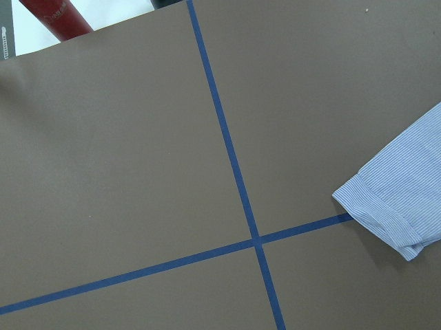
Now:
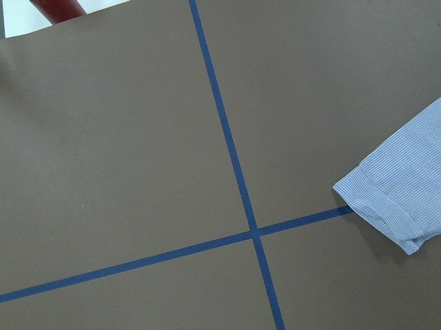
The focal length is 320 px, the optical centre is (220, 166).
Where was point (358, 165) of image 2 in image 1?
[357, 173]
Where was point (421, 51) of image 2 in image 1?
[417, 60]
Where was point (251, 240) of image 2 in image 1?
[253, 248]
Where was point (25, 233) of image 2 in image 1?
[35, 243]
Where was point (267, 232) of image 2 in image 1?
[268, 240]
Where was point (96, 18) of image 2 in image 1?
[101, 35]
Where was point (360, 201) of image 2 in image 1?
[359, 209]
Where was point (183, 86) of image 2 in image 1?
[186, 99]
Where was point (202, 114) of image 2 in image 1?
[204, 126]
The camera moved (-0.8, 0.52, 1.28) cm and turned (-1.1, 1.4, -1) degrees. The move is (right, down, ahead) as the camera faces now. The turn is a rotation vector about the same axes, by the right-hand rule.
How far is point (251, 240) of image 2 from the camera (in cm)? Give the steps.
Same point in image 1: (253, 248)
Lens distortion: small
With the camera's turn undone = (253, 248) rotated by (1.1, -1.4, 1) degrees = (244, 242)
Shift in x = 244 - 251 = -7 px, too small to triangulate
Depth by eye ~ 40.0 cm
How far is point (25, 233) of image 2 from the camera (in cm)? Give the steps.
Same point in image 1: (35, 243)
Lens distortion: small
With the camera's turn undone = (35, 243) rotated by (1.1, -1.4, 1) degrees = (24, 234)
Shift in x = 24 - 25 = -1 px, too small to triangulate
Depth by eye ~ 43.7 cm
